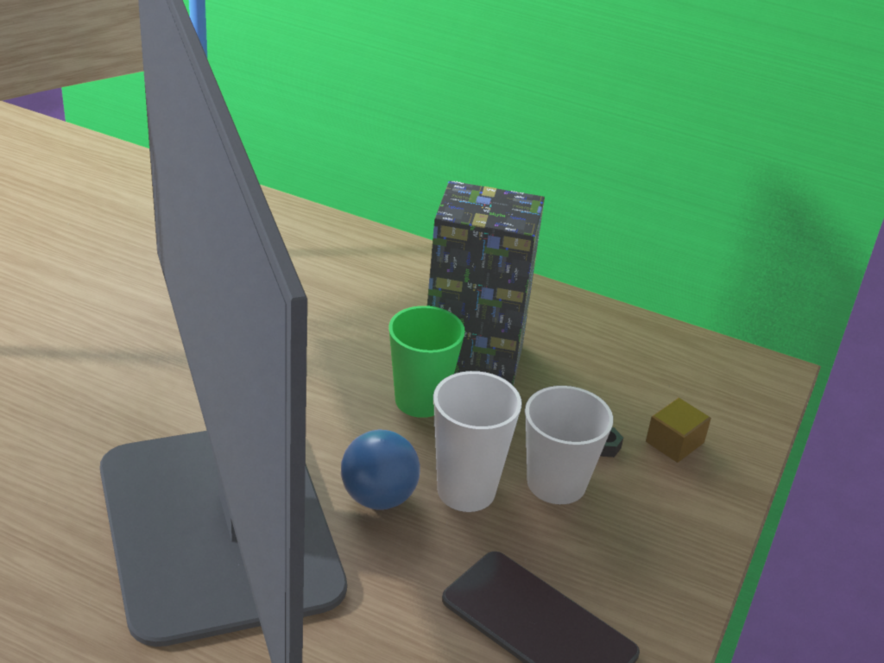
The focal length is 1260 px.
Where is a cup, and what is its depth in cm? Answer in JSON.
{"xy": [421, 364], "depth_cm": 111.4}
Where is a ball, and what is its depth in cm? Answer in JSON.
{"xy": [380, 470], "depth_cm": 102.3}
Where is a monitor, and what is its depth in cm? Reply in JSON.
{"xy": [236, 386], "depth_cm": 79.0}
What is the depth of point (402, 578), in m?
1.008
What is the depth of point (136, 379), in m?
1.174
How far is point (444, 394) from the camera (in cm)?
104.7
